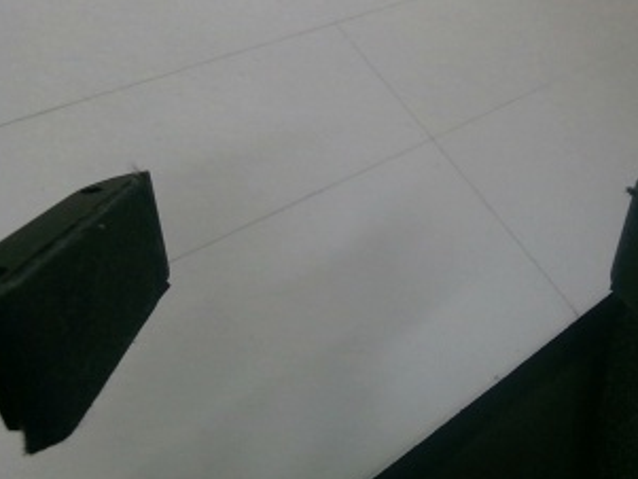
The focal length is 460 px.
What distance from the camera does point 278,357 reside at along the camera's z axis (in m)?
0.172

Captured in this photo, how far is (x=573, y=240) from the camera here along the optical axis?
0.679 feet

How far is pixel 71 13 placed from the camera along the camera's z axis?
0.786ft

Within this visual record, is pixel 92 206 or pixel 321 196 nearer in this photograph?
pixel 92 206

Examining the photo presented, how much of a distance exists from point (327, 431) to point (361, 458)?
0.015 meters

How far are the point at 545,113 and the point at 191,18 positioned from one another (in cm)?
19.8

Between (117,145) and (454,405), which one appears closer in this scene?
(454,405)

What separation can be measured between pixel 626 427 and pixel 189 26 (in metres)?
0.270

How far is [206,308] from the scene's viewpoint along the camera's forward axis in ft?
0.583

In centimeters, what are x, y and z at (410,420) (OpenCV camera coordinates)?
(3.3, 6.6, 16.5)

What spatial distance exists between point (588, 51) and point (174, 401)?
29.6cm

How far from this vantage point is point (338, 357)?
0.173 meters

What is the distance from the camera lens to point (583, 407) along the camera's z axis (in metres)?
0.172

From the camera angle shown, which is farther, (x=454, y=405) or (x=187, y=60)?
(x=187, y=60)

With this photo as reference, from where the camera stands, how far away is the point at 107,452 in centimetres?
15.3

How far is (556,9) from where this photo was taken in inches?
11.17

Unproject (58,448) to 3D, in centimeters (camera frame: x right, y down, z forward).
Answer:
(-8.2, 6.6, 15.3)

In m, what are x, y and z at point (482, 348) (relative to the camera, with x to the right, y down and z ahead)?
(0.066, 0.044, 0.179)

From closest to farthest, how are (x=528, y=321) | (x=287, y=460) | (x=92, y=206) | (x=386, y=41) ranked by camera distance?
(x=92, y=206)
(x=287, y=460)
(x=528, y=321)
(x=386, y=41)

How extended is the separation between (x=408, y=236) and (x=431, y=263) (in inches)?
0.62

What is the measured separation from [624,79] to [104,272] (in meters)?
0.306

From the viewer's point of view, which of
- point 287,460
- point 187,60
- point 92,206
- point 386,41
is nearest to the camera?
point 92,206

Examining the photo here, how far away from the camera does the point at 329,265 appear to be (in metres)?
0.190
